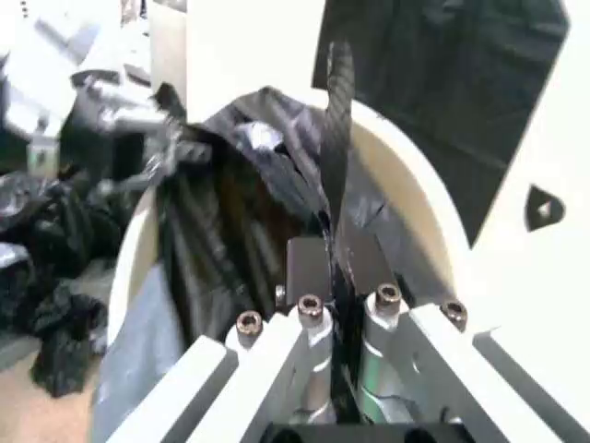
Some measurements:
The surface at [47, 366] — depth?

617 mm

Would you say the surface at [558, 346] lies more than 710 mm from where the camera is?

no

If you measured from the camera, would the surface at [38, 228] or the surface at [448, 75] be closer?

the surface at [448, 75]

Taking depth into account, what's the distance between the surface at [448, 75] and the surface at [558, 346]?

334 mm

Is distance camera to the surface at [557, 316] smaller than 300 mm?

no

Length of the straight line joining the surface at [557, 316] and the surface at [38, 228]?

1012 mm

